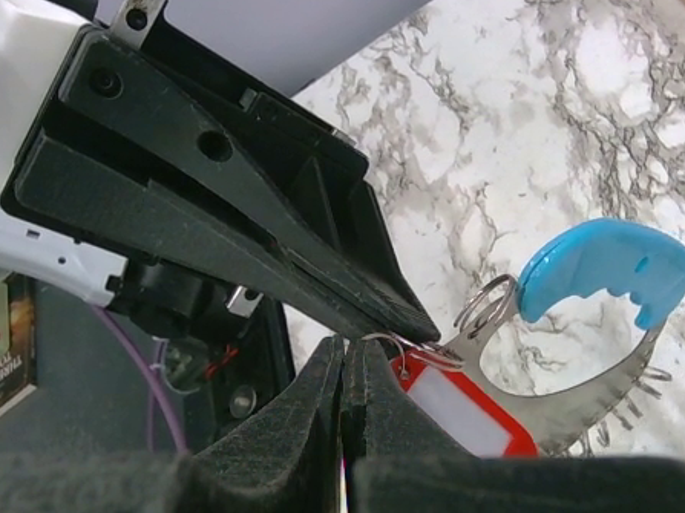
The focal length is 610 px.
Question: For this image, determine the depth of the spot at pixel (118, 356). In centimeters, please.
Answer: 68.9 centimeters.

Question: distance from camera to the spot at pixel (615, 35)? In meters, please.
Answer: 0.492 meters.

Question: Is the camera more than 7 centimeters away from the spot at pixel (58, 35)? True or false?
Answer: True.

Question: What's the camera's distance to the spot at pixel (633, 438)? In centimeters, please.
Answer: 36.4 centimeters.

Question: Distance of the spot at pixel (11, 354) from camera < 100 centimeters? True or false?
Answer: True.

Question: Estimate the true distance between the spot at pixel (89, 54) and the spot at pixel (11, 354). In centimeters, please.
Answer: 76.0 centimeters.

